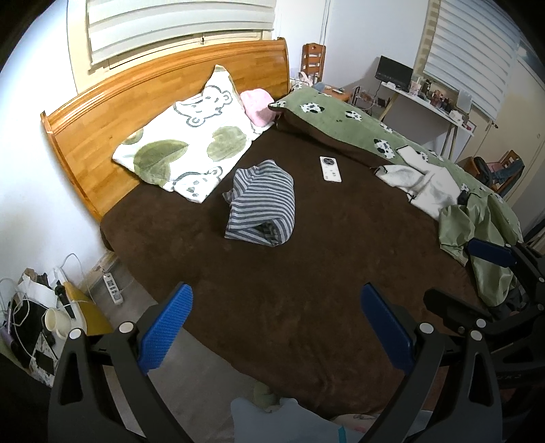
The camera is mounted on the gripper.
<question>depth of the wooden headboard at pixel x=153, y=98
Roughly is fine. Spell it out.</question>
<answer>five hundred ninety-eight millimetres</answer>
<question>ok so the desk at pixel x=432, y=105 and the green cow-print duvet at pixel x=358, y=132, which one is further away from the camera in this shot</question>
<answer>the desk</answer>
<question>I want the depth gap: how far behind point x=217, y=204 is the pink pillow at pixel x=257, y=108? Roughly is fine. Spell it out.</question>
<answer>two hundred ninety-eight millimetres</answer>
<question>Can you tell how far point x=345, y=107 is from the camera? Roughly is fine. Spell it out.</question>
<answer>nine hundred sixty-seven millimetres</answer>
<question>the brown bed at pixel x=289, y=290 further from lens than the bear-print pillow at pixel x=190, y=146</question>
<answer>nope</answer>
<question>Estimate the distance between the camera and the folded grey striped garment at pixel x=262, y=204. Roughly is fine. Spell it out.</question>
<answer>five hundred eighty-seven millimetres</answer>
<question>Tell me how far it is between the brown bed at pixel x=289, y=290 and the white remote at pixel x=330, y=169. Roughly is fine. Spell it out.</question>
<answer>five hundred sixty-eight millimetres</answer>
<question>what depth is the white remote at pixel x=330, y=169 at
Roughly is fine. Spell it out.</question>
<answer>eight hundred sixty-eight millimetres</answer>
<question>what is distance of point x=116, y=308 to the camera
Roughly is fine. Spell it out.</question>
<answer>eight hundred seven millimetres</answer>
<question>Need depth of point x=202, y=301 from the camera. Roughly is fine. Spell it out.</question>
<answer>five hundred two millimetres</answer>
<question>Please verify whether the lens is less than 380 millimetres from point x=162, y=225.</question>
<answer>nope</answer>
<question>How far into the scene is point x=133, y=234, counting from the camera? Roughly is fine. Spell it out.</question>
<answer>five hundred ninety-two millimetres</answer>
